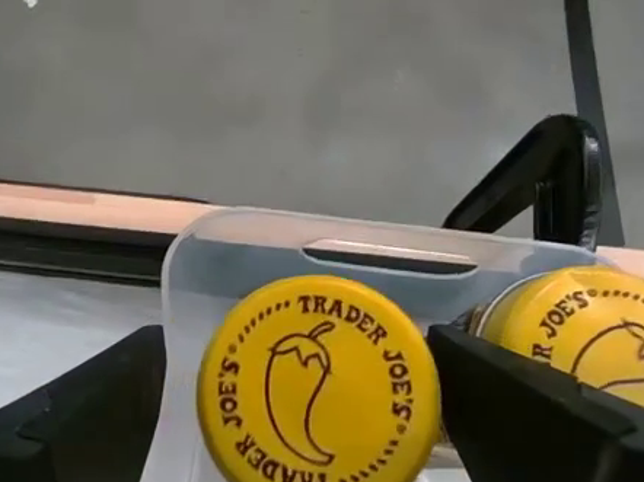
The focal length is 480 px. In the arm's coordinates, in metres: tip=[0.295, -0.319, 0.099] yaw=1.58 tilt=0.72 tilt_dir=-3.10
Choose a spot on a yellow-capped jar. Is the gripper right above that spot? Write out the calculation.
Yellow-capped jar: at (319, 396)
Where the gripper would land: (300, 344)
Gap right in the picture ~ 0.003 m
Gap up in the picture ~ -0.013 m
Picture right, in the arm's axes = (cos(yaw), sin(yaw)) = (cos(1.58), sin(1.58)) = (-0.009, 1.000)
Picture up, in the arm's axes = (-sin(yaw), cos(yaw)) = (-1.000, -0.009)
Move = gap right * picture right + gap up * picture up = 0.003 * (-0.009, 1.000) + (-0.013) * (-1.000, -0.009) = (0.013, 0.003) m
New position = tip + move = (0.295, -0.319) + (0.013, 0.003) = (0.308, -0.316) m
Distance to move = sqrt(0.013**2 + 0.003**2) = 0.013 m
Lined up (within 0.02 m)? 0.013 < 0.02, so yes
